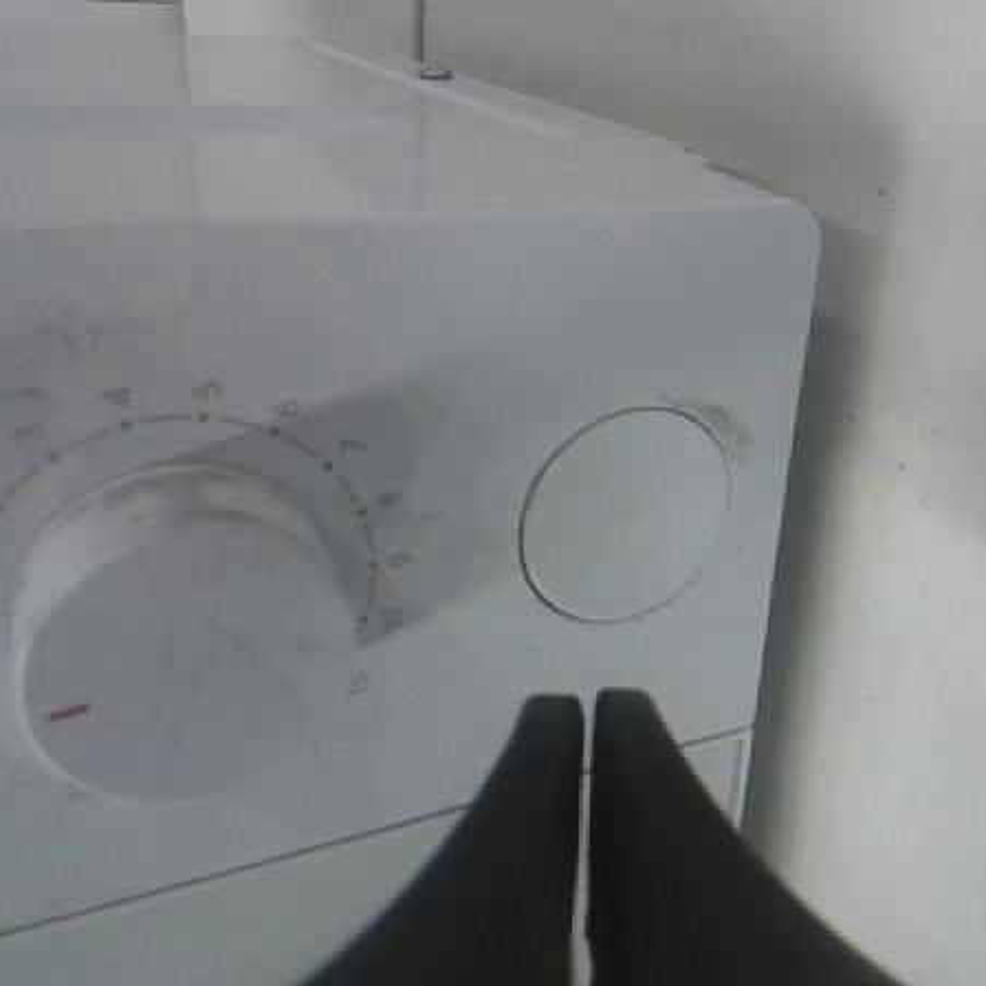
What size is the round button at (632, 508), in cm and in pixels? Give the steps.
Real size ≈ 3.6 cm
Endpoints: (541, 600), (709, 432)
Size in pixels = sqrt((709 - 541)^2 + (600 - 432)^2) = 238 px
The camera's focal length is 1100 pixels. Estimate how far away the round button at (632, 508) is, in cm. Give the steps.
Depth = focal length * real size / size in pixels = 1100 * 3.6 / 238 = 16.6 cm
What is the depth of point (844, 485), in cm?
19.2
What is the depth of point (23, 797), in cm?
14.1
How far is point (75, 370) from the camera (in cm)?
12.4
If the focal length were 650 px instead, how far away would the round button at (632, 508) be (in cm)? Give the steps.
Depth = focal length * real size / size in pixels = 650 * 3.6 / 238 = 9.8 cm
